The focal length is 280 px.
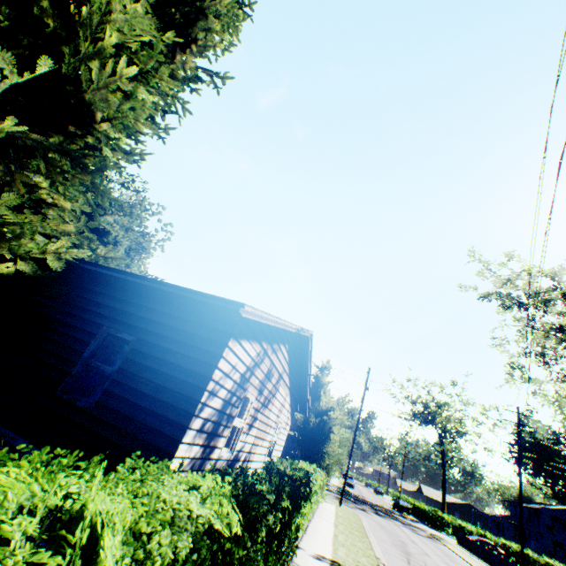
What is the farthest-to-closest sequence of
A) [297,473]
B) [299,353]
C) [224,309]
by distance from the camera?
[299,353] → [297,473] → [224,309]

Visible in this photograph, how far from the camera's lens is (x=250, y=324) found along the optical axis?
6.73 m

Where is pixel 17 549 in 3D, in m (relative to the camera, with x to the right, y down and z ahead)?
(-1.47, 1.47, 1.56)

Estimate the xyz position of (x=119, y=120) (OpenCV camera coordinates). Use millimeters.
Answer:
(-4176, -4153, 7242)

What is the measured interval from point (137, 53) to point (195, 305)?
706cm

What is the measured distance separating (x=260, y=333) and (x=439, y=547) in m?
30.8

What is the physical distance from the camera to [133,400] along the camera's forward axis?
5.56 metres

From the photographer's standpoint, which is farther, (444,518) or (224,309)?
(444,518)

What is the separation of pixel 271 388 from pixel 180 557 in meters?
7.29

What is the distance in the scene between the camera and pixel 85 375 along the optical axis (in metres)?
14.2

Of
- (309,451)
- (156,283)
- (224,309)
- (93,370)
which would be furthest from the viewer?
(309,451)

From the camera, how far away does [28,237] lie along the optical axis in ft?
16.2

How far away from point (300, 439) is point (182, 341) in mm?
16761

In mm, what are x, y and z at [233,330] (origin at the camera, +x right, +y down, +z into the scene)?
(-1045, 1007, 6023)

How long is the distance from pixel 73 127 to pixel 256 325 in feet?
22.5

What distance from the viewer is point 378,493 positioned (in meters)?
73.0

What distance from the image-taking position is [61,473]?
2445 mm

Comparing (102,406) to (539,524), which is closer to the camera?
(102,406)

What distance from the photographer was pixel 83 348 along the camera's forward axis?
6398 mm

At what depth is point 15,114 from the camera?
616 cm

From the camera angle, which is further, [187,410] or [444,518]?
[444,518]

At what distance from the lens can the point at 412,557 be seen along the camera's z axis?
16000mm

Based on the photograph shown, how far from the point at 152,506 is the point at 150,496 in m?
0.08
